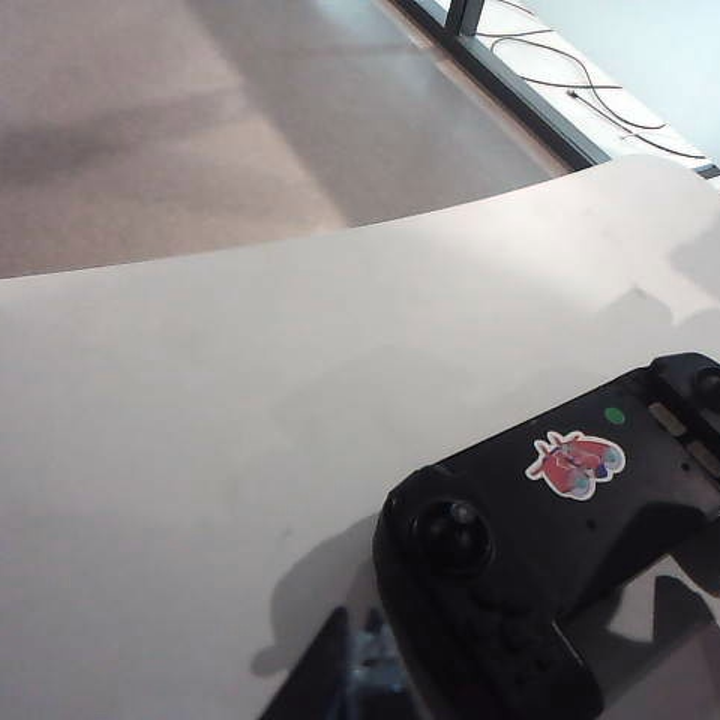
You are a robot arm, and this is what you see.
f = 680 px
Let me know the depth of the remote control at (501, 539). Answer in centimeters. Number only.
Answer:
27.8
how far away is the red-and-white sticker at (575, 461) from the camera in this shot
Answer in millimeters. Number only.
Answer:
327
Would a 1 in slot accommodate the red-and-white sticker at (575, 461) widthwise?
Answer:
no
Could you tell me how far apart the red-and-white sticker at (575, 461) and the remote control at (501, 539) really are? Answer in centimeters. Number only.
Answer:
6.9
